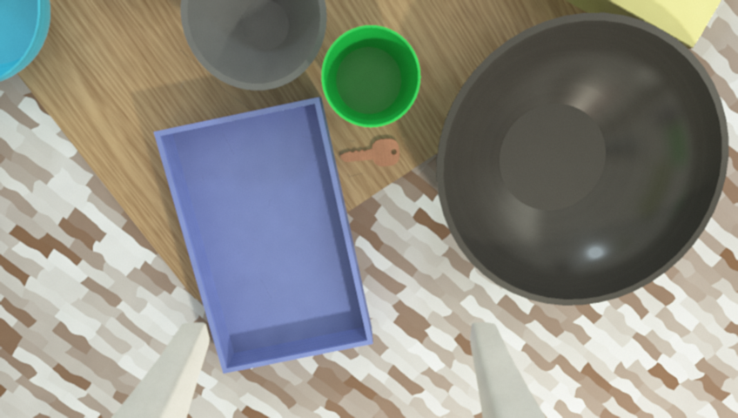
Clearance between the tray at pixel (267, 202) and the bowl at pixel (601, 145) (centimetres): 6 centimetres
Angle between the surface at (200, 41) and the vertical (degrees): 24 deg
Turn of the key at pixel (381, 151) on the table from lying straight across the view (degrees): 6 deg
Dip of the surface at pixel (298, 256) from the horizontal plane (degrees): 0 deg
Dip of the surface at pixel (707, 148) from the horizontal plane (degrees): 72 deg
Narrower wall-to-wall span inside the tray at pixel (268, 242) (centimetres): 10 centimetres
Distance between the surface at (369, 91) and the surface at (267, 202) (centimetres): 10 centimetres
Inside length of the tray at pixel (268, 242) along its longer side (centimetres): 17 centimetres
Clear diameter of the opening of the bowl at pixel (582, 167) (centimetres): 17 centimetres
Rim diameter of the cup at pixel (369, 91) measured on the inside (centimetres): 5 centimetres
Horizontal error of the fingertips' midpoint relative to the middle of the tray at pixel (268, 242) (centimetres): 7 centimetres
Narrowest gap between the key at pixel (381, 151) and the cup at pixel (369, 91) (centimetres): 2 centimetres
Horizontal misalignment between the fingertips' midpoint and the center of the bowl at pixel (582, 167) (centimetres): 14 centimetres
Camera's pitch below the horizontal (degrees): 78 deg
